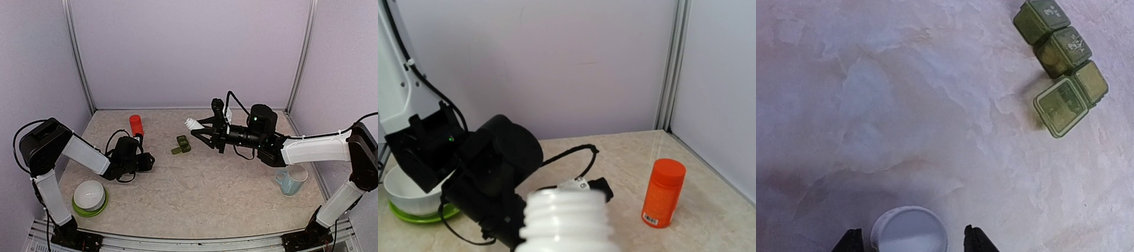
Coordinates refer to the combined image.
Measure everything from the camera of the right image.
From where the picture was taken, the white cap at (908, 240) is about 8.5 centimeters away.
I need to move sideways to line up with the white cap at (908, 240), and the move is 0.2 centimeters to the left.
